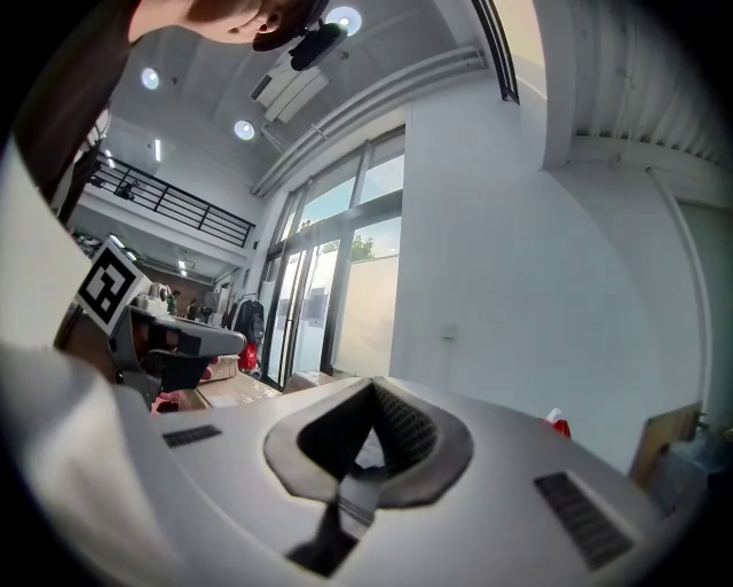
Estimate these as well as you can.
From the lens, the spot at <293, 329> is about 91.9 inches away.
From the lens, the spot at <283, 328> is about 99.2 inches away.
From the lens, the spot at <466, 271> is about 39.1 inches away.
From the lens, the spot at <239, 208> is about 134.7 inches away.
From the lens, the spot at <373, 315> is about 67.2 inches away.
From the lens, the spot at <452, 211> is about 44.5 inches away.
